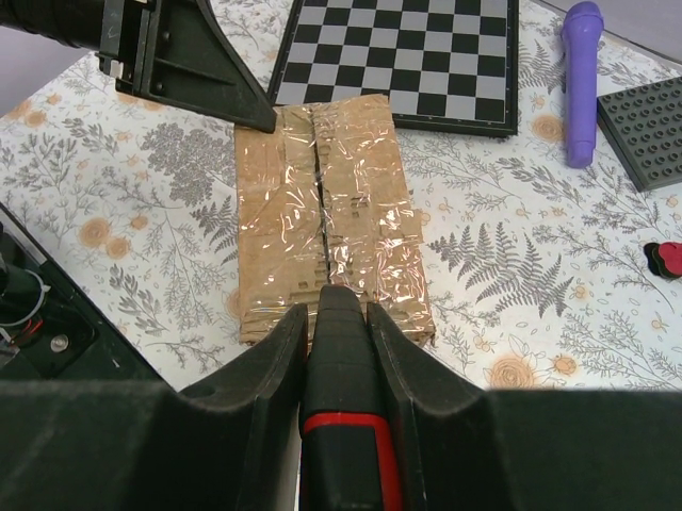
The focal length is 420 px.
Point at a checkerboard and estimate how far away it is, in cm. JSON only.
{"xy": [441, 55], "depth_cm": 54.6}
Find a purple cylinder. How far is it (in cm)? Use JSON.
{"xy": [583, 23], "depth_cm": 52.2}
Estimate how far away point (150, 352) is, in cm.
44.9
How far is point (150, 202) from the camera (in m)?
0.518
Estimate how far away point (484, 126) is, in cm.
50.1
